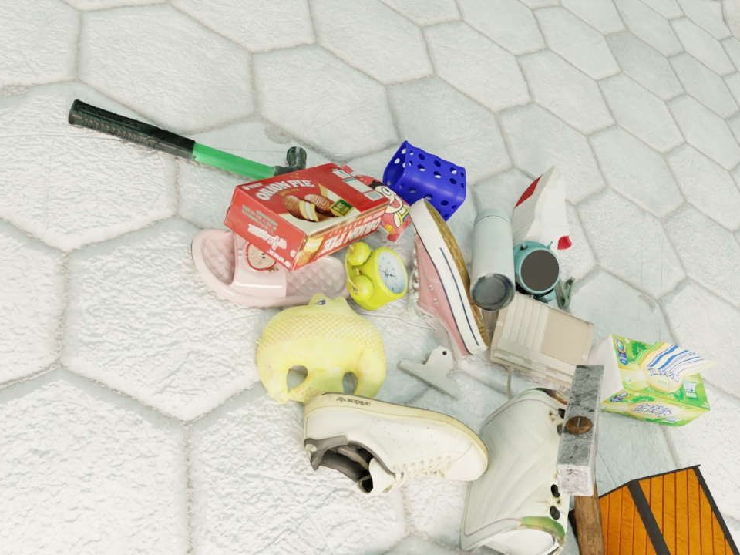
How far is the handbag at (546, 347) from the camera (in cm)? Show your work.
Edge pixels: (486, 317), (587, 360)
Real size across the line of sight: about 16.7 cm
Apparent size = sqrt((587 - 486)^2 + (360 - 317)^2) = 110 px
Focal length: about 710 px
Distance = focal length * real size / apparent size = 710 * 16.7 / 110 = 107.8 cm
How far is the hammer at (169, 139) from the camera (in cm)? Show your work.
Edge pixels: (67, 116), (305, 167)
Real size across the line of sight: about 33.9 cm
Apparent size = sqrt((305 - 67)^2 + (167 - 116)^2) = 243 px
Distance = focal length * real size / apparent size = 710 * 33.9 / 243 = 99.0 cm
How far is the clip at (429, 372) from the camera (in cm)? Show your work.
Edge pixels: (398, 362), (461, 397)
Real size across the line of sight: about 10.1 cm
Apparent size = sqrt((461 - 398)^2 + (397 - 362)^2) = 72 px
Distance = focal length * real size / apparent size = 710 * 10.1 / 72 = 99.6 cm
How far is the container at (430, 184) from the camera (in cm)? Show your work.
Edge pixels: (388, 163), (464, 200)
Real size across the line of sight: about 13.8 cm
Apparent size = sqrt((464 - 388)^2 + (200 - 163)^2) = 85 px
Distance = focal length * real size / apparent size = 710 * 13.8 / 85 = 115.3 cm
